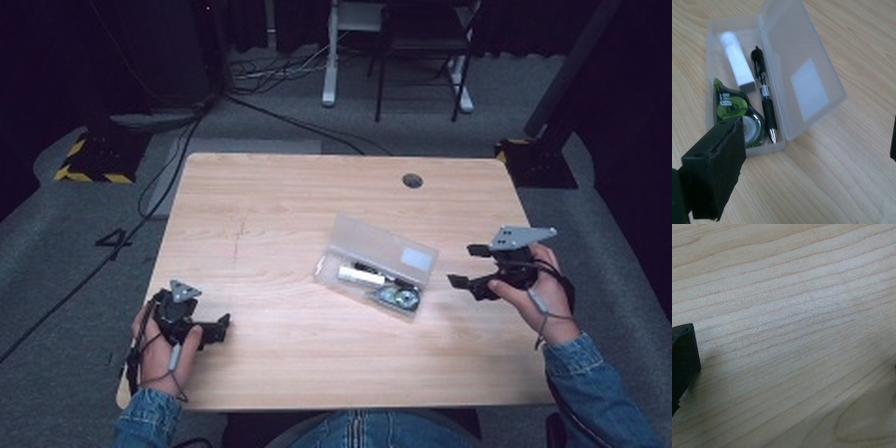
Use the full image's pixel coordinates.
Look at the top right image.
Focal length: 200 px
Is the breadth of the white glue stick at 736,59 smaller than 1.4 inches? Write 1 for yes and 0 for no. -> 1
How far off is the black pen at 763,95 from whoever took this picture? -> 8.9 inches.
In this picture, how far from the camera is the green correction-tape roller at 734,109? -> 8.3 inches.
